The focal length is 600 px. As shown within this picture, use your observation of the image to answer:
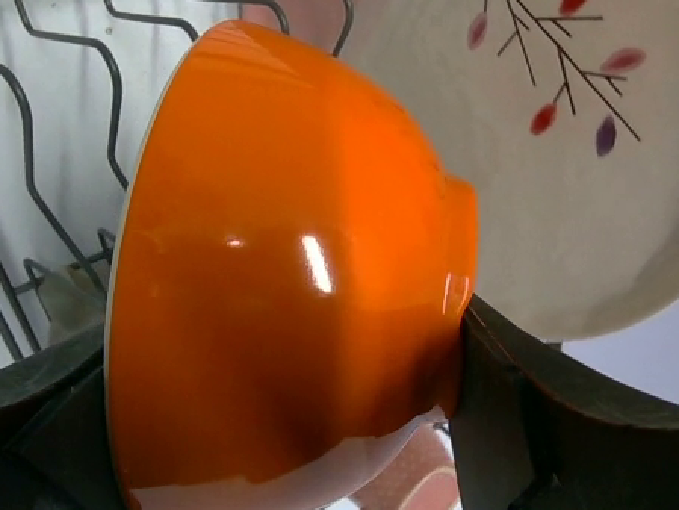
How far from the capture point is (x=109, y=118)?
255mm

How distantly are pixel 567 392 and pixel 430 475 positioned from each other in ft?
0.805

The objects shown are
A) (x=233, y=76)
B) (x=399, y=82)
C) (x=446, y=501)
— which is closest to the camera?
(x=233, y=76)

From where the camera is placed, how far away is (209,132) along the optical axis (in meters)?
0.095

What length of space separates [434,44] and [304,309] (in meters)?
0.142

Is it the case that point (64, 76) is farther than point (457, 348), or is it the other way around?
point (64, 76)

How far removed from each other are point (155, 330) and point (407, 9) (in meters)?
0.160

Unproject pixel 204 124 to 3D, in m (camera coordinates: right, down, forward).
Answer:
(-0.022, -0.021, 0.096)

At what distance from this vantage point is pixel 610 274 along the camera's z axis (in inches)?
7.97

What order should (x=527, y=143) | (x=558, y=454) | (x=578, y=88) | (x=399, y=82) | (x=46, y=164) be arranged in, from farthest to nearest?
(x=46, y=164) > (x=399, y=82) > (x=527, y=143) > (x=578, y=88) > (x=558, y=454)

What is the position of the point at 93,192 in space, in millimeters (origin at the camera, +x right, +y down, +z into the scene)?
(-110, -28, 263)

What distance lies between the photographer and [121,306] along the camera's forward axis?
3.45 inches

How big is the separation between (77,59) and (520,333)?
8.47 inches

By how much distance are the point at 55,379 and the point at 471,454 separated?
0.069 m

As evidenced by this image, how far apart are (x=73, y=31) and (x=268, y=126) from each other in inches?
7.03

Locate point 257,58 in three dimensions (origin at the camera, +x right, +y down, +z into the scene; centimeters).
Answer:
(-1.5, -3.6, 10.8)

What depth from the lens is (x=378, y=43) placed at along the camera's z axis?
0.716 ft

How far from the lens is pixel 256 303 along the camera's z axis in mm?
93

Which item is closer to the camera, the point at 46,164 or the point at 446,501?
the point at 46,164

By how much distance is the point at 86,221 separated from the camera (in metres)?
0.266

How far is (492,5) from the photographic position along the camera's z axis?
185 mm

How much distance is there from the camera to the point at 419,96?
0.218m

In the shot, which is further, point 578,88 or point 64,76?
point 64,76
